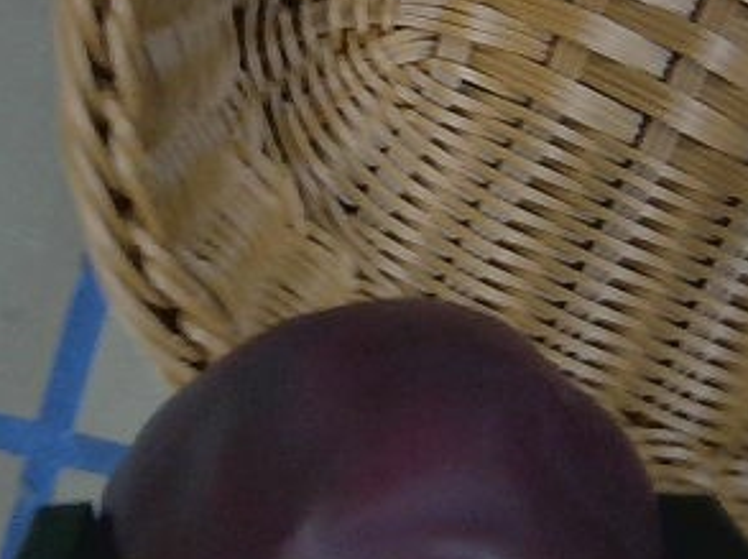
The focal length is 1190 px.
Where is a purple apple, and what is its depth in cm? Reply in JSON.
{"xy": [379, 519], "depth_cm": 11.3}
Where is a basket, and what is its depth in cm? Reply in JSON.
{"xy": [534, 21], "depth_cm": 29.8}
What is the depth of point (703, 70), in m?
0.302
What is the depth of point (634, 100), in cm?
30.2
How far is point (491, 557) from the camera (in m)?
0.112
